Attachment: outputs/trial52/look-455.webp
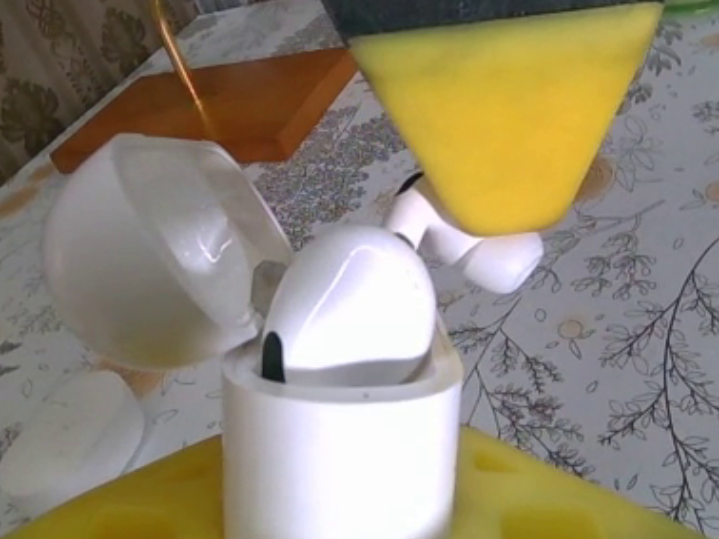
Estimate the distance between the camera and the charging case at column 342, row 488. Close to 5.9 centimeters.
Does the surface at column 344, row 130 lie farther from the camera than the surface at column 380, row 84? Yep.
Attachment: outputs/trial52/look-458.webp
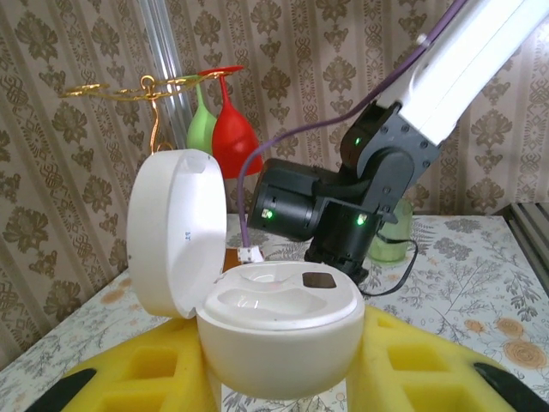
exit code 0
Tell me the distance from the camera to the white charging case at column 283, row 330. That's 6.2 centimeters.
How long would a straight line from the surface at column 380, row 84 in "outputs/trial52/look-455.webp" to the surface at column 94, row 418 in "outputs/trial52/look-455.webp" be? That's roughly 23.4 centimeters.
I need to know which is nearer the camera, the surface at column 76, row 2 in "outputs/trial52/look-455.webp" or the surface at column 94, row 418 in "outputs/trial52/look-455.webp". Looks like the surface at column 94, row 418 in "outputs/trial52/look-455.webp".
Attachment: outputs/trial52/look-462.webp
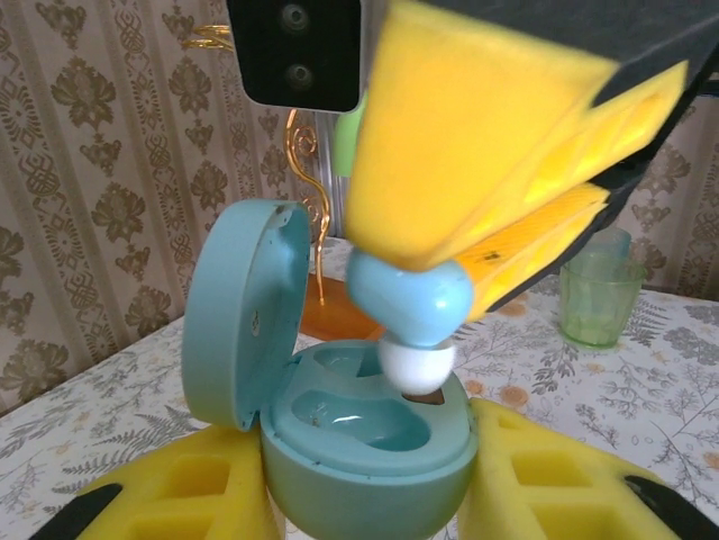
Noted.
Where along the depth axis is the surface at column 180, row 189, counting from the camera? Its depth is about 60.0 centimeters.
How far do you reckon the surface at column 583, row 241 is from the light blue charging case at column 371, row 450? Just about 8.0 centimeters.
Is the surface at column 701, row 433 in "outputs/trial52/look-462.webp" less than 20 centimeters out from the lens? Nope.
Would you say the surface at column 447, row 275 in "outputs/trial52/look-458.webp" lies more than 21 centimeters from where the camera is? Yep.
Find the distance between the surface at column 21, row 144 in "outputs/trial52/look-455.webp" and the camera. Roughly 61.3 centimeters from the viewpoint.
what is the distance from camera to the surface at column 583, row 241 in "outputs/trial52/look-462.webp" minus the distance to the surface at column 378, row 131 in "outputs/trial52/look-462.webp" Depth difference is 4.8 centimeters.
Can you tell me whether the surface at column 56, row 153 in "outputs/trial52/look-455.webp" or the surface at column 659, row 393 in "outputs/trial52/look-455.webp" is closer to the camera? The surface at column 659, row 393 in "outputs/trial52/look-455.webp" is nearer.
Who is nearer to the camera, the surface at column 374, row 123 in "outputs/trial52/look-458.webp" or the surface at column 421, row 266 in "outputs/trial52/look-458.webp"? It's the surface at column 374, row 123 in "outputs/trial52/look-458.webp".
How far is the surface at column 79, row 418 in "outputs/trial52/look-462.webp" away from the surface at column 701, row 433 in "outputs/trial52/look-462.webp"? Close to 57.9 centimeters.
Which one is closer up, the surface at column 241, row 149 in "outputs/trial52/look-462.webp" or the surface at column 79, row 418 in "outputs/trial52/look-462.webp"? That would be the surface at column 79, row 418 in "outputs/trial52/look-462.webp".
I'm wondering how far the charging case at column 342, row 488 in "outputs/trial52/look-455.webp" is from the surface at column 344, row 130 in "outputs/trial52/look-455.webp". Around 41.4 centimeters, point to point.
